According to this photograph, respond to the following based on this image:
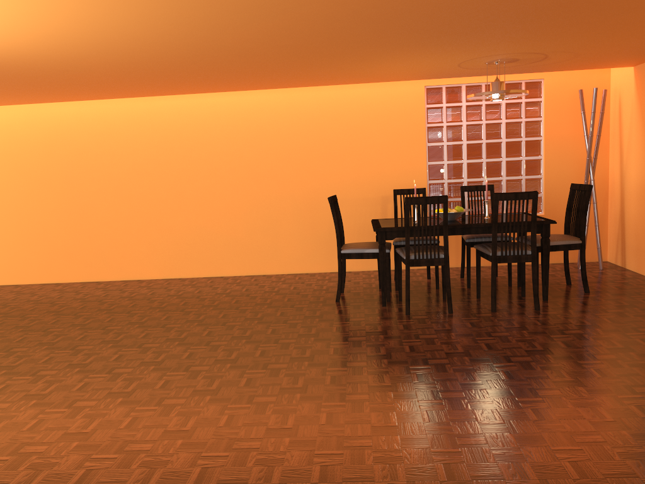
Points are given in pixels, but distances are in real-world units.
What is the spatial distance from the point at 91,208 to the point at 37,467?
3.88m

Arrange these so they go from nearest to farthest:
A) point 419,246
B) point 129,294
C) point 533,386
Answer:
point 533,386 → point 419,246 → point 129,294

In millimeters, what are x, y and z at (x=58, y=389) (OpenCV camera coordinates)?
(-1310, 734, 2776)

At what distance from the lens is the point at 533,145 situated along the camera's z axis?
5.20 meters

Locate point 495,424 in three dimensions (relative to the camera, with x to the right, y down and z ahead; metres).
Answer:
(0.67, 0.71, 2.18)

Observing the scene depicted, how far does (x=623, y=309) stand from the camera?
12.0ft

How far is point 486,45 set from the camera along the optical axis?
11.2ft

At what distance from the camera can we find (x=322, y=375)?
2787mm

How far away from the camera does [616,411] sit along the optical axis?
2.23 meters

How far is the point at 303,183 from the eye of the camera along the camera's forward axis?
536cm

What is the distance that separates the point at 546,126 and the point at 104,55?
3.86 metres

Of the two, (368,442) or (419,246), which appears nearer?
(368,442)

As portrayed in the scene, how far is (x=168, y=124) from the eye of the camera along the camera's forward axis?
17.6 ft

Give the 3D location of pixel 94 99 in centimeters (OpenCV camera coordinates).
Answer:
(-200, -125, 490)

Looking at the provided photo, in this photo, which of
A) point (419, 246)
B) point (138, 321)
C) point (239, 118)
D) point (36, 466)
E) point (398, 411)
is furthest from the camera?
point (239, 118)

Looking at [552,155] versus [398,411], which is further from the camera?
[552,155]

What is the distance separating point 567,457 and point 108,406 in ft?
6.30

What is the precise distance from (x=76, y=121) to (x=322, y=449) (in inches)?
179

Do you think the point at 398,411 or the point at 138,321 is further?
the point at 138,321

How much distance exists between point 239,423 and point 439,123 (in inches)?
147

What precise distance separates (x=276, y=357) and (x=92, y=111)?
11.7 feet

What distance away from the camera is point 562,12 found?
8.98 feet

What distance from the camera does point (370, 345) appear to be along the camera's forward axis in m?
3.20
